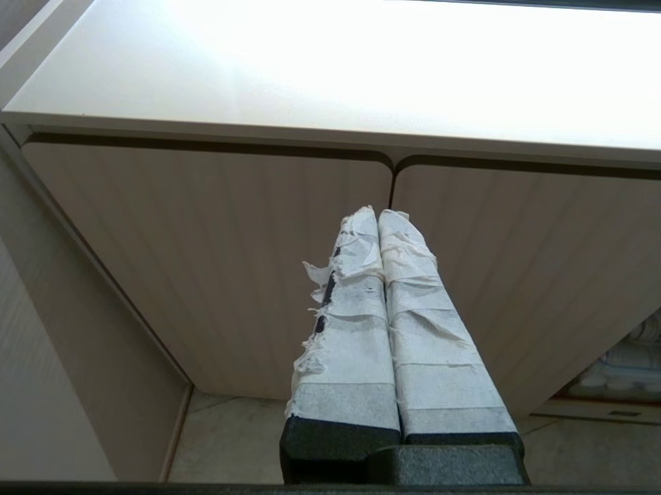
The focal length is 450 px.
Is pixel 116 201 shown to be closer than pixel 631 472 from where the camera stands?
Yes

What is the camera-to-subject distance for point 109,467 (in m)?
0.851

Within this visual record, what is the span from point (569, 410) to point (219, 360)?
2.959ft

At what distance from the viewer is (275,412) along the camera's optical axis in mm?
1201

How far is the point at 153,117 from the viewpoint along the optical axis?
453mm

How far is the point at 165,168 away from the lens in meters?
0.506

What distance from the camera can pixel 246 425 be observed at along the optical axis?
3.877 ft

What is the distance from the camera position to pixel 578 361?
2.684 feet

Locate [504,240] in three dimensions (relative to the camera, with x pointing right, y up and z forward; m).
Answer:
(0.218, 0.008, 0.556)

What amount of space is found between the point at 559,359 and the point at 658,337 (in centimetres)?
38.1

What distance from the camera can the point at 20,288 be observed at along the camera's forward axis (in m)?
0.596

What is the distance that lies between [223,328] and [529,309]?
54.2 cm

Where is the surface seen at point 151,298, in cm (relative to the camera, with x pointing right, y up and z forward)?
(-30.8, -8.8, 77.4)

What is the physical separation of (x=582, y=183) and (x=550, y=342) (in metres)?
0.400

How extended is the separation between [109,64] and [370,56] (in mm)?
295

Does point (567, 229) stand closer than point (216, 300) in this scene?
Yes

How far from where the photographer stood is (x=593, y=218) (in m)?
0.507

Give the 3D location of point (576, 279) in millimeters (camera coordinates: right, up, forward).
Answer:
(339, -44, 606)

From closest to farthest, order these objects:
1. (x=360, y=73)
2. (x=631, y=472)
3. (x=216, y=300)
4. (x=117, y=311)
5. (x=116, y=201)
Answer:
(x=360, y=73)
(x=116, y=201)
(x=216, y=300)
(x=117, y=311)
(x=631, y=472)

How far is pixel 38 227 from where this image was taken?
61.6 centimetres

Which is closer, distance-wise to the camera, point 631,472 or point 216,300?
point 216,300

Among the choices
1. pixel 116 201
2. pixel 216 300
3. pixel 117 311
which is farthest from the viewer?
pixel 117 311

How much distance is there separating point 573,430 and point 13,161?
4.403 ft
